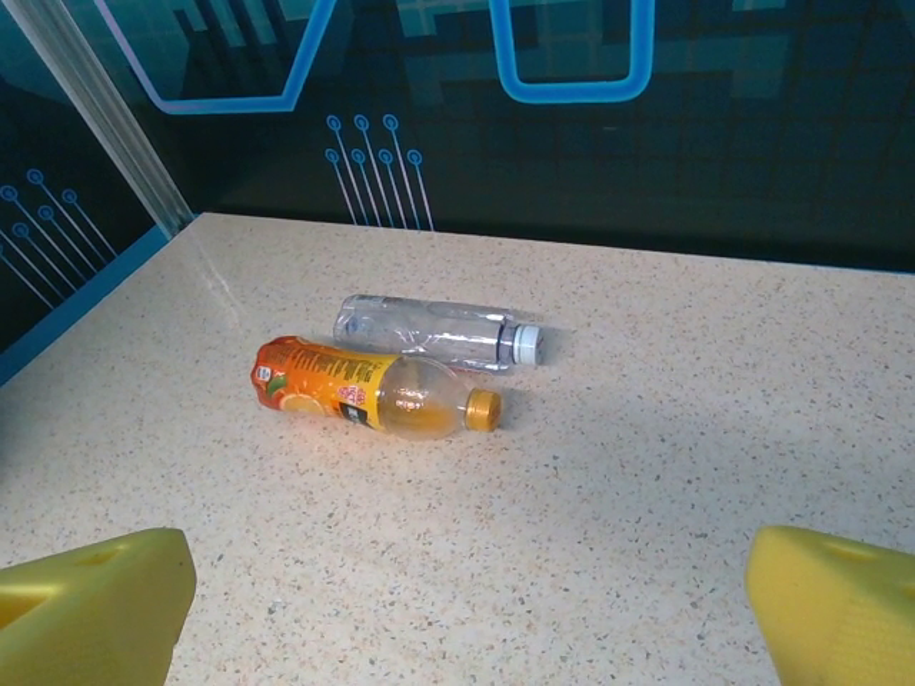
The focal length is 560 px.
Question: Where would the bottle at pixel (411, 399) be in the camera's coordinate system (x right, y down, z forward)? Give x, y, z in centimeters.
Answer: (-3.6, 3.7, 41.2)

